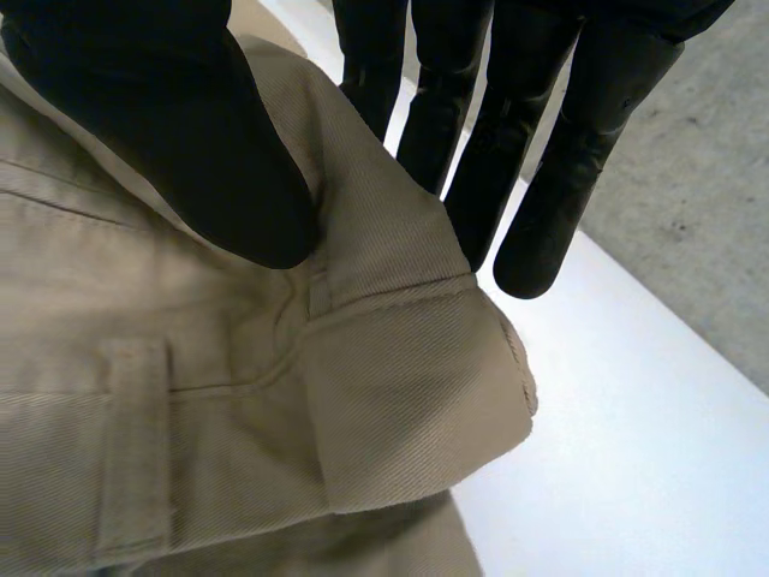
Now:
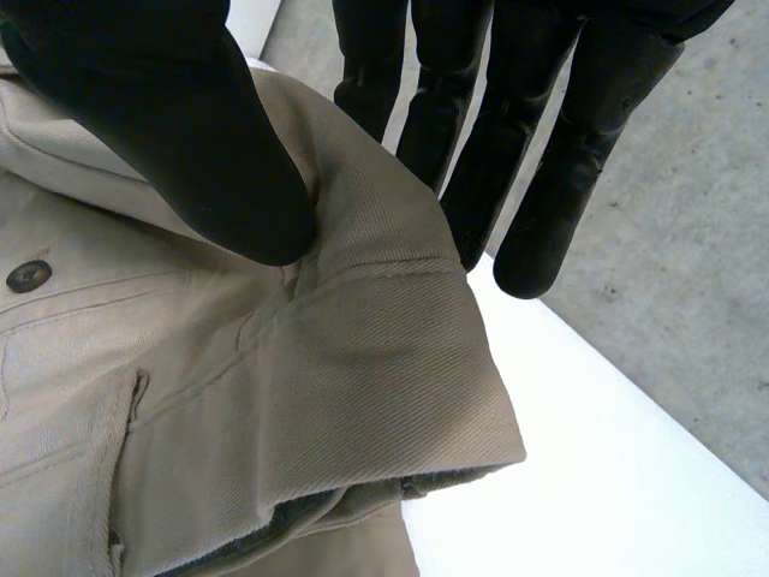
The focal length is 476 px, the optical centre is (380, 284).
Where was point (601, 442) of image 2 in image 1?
[678, 397]
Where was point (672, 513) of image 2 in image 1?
out of view
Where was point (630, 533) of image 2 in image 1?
[730, 508]
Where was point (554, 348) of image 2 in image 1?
[612, 289]
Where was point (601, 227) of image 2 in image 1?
[673, 150]
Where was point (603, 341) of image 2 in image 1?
[666, 288]
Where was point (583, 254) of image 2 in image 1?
[647, 183]
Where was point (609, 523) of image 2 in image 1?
[705, 494]
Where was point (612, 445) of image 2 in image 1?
[690, 401]
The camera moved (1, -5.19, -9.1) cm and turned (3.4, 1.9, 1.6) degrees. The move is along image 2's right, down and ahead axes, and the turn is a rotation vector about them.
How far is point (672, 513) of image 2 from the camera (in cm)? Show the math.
Match in image 1: out of view, so can't triangulate
Depth ≈ 44.2 cm
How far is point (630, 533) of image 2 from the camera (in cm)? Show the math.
Match in image 1: (730, 508)
Lens distortion: small
Corrected for the turn = (730, 508) rotated by (-3.4, -1.9, -1.6) degrees = (722, 528)
Disparity in x = 722 − 630 = 92 px
Pixels from centre = 722 − 380 = 342 px
Depth = (focal length × move right − pixels from centre × move ahead) ÷ disparity = (476 × 1 − 342 × (-9.1)) ÷ 92 = (476 − (-3112.2)) ÷ 92 = 3588.2 ÷ 92 = 39.0 cm
